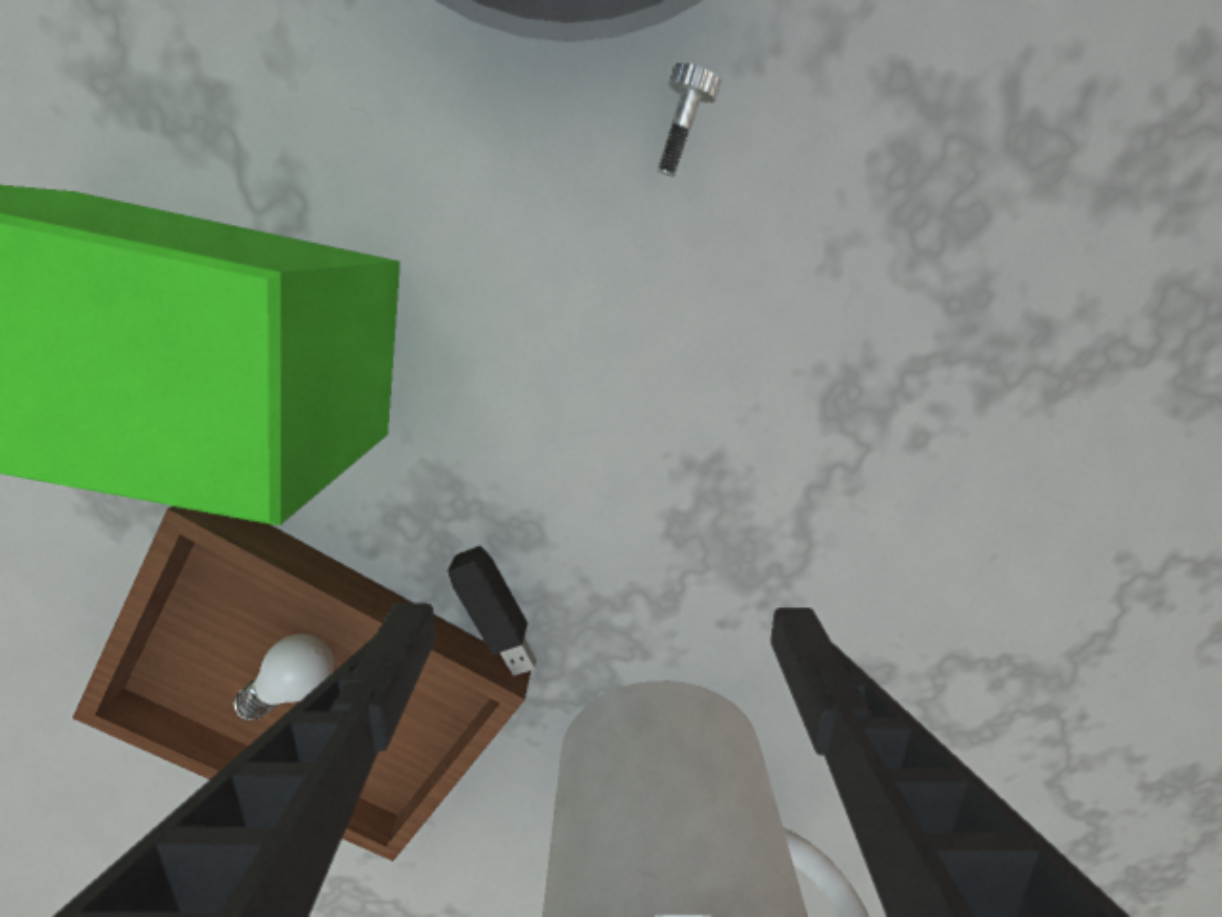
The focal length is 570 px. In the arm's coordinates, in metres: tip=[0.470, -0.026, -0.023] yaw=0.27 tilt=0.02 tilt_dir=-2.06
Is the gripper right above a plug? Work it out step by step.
Plug: pixel (491, 608)
Where the gripper would land: (607, 520)
Error right in the picture ≈ -0.036 m
Error up in the picture ≈ -0.025 m
Picture right, in the arm's axes = (cos(yaw), sin(yaw)) = (cos(0.27), sin(0.27)) = (0.964, 0.267)
Picture up, in the arm's axes = (-sin(yaw), cos(yaw)) = (-0.267, 0.964)
Move = error right · picture right + error up · picture up = -0.036 · (0.964, 0.267) + (-0.025) · (-0.267, 0.964) = (-0.028, -0.034) m
Goal = tip + move = (0.470, -0.026) + (-0.028, -0.034) = (0.442, -0.060) m
Length of the move = √((-0.028)² + (-0.034)²) = 0.044 m
Lined up (within 0.02 m)? 0.044 ≥ 0.02, so no
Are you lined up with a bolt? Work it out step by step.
Bolt: pixel (690, 92)
Where the gripper would land: (607, 520)
Error right in the picture ≈ 0.019 m
Error up in the picture ≈ 0.117 m
Picture right, in the arm's axes = (cos(yaw), sin(yaw)) = (cos(0.27), sin(0.27)) = (0.964, 0.267)
Picture up, in the arm's axes = (-sin(yaw), cos(yaw)) = (-0.267, 0.964)
Move = error right · picture right + error up · picture up = 0.019 · (0.964, 0.267) + 0.117 · (-0.267, 0.964) = (-0.013, 0.118) m
Goal = tip + move = (0.470, -0.026) + (-0.013, 0.118) = (0.457, 0.092) m
Length of the move = √((-0.013)² + 0.118²) = 0.119 m
Lined up (within 0.02 m)? 0.119 ≥ 0.02, so no
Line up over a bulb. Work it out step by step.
Bulb: pixel (285, 675)
Where the gripper would land: (607, 520)
Error right in the picture ≈ -0.100 m
Error up in the picture ≈ -0.044 m
Picture right, in the arm's axes = (cos(yaw), sin(yaw)) = (cos(0.27), sin(0.27)) = (0.964, 0.267)
Picture up, in the arm's axes = (-sin(yaw), cos(yaw)) = (-0.267, 0.964)
Move = error right · picture right + error up · picture up = -0.100 · (0.964, 0.267) + (-0.044) · (-0.267, 0.964) = (-0.085, -0.069) m
Goal = tip + move = (0.470, -0.026) + (-0.085, -0.069) = (0.385, -0.095) m
Length of the move = √((-0.085)² + (-0.069)²) = 0.109 m
Lined up already (within 0.02 m)? 0.109 ≥ 0.02, so no
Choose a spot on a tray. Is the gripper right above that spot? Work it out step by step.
Tray: pixel (224, 637)
Where the gripper would land: (607, 520)
Error right in the picture ≈ -0.133 m
Error up in the picture ≈ -0.046 m
Picture right, in the arm's axes = (cos(yaw), sin(yaw)) = (cos(0.27), sin(0.27)) = (0.964, 0.267)
Picture up, in the arm's axes = (-sin(yaw), cos(yaw)) = (-0.267, 0.964)
Move = error right · picture right + error up · picture up = -0.133 · (0.964, 0.267) + (-0.046) · (-0.267, 0.964) = (-0.116, -0.080) m
Goal = tip + move = (0.470, -0.026) + (-0.116, -0.080) = (0.354, -0.106) m
Length of the move = √((-0.116)² + (-0.080)²) = 0.141 m
Lined up (within 0.02 m)? 0.141 ≥ 0.02, so no
